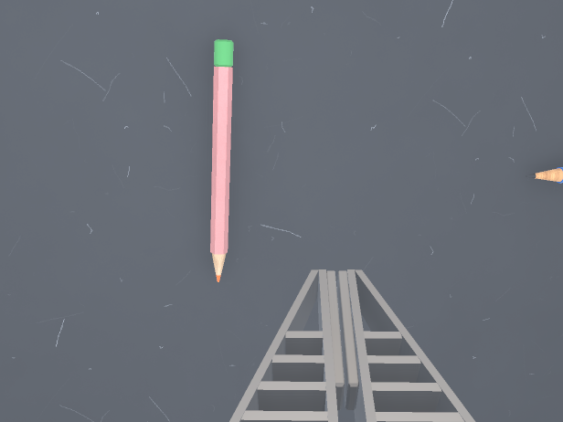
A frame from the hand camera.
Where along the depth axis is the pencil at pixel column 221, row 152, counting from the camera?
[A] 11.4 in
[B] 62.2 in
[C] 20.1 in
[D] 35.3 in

[A] 11.4 in

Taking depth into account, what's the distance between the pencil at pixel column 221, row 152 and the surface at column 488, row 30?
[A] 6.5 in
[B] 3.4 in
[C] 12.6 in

[A] 6.5 in

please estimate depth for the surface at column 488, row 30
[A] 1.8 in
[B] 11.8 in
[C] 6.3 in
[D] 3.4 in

[B] 11.8 in

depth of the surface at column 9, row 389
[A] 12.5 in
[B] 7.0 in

[A] 12.5 in

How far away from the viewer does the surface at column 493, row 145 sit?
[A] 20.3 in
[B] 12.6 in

[B] 12.6 in

